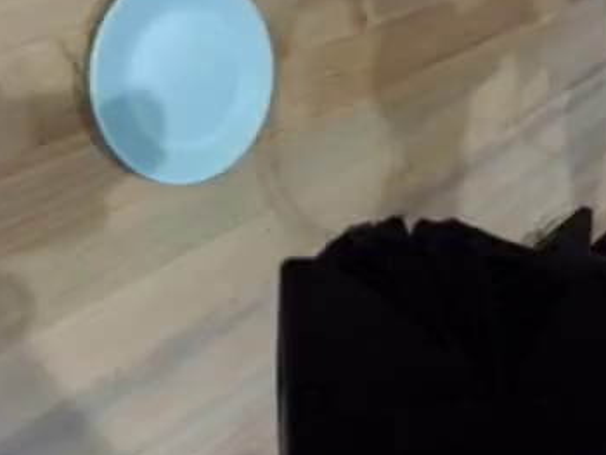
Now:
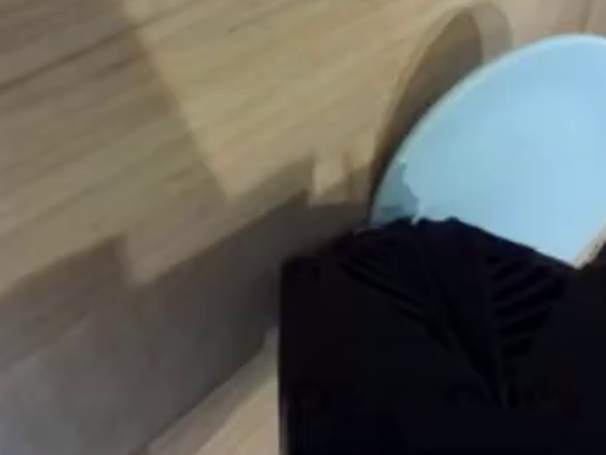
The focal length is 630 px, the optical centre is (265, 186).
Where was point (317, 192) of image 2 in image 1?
[37, 61]
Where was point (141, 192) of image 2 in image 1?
out of view
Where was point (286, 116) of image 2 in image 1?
out of view
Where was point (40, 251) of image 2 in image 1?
out of view
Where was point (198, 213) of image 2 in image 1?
out of view
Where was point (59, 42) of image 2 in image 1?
out of view
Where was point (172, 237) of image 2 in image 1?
out of view
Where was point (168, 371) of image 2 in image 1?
out of view
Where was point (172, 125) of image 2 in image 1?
out of view
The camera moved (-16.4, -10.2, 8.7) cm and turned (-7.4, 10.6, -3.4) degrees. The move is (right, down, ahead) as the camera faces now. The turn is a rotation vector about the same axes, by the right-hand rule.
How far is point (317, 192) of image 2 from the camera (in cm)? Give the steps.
Same point in image 1: (37, 61)
Lens distortion: small
With the camera's turn undone = (37, 61) rotated by (7.4, -10.6, 3.4) degrees = (-107, -62)
Parallax in x = -107 - 317 = -424 px
Pixels from centre = -107 - 265 = -372 px
Depth = (focal length * move right - pixels from centre * move ahead) / parallax = (630 * (-16.4) - (-372) * 8.7) / (-424) = (-10332 - (-3236.4)) / (-424) = -7095.6 / (-424) = 16.7 cm
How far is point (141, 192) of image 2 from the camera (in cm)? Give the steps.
Same point in image 1: out of view, so can't triangulate
Estimated depth ≈ 11.7 cm
